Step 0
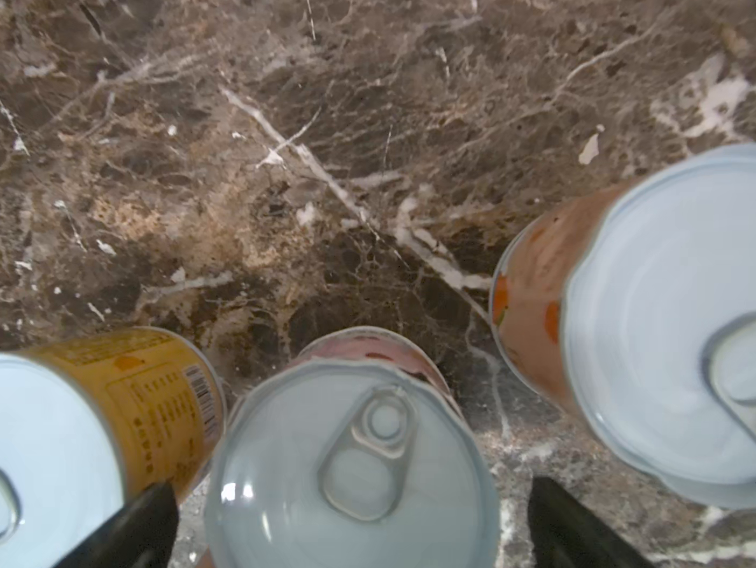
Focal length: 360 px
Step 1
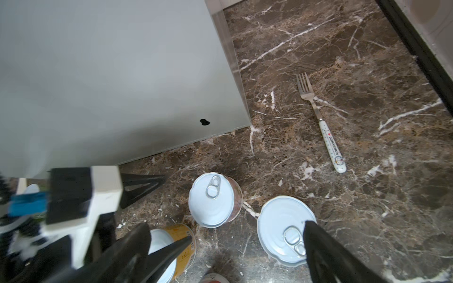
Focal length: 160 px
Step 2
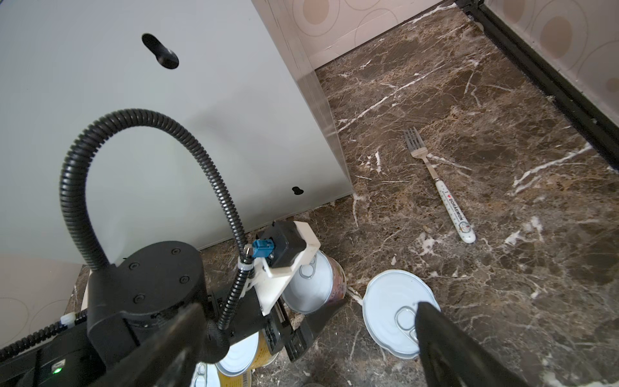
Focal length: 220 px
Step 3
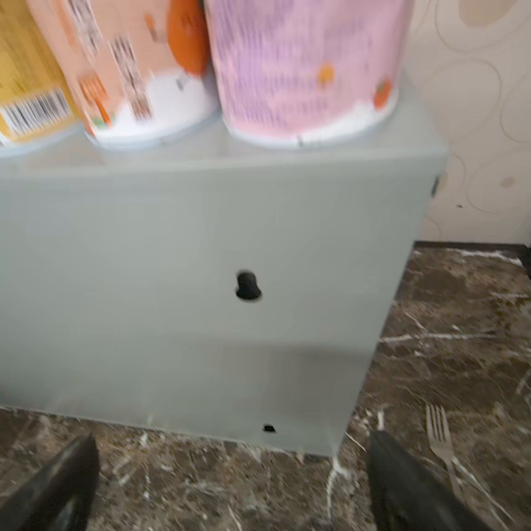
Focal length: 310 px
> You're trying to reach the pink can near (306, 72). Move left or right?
right
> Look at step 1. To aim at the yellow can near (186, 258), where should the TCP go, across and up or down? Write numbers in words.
six centimetres left, then twenty centimetres down
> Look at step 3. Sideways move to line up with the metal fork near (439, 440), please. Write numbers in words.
twenty-four centimetres right
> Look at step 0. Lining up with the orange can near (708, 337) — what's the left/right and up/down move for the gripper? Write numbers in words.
eight centimetres right, then four centimetres up
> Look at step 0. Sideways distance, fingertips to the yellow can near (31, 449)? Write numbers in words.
nine centimetres left
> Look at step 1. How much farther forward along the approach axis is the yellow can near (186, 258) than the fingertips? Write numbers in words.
nine centimetres
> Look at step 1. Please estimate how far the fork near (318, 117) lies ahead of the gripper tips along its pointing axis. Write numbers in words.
twenty centimetres
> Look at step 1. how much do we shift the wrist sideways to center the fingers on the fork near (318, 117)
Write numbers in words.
sixteen centimetres right
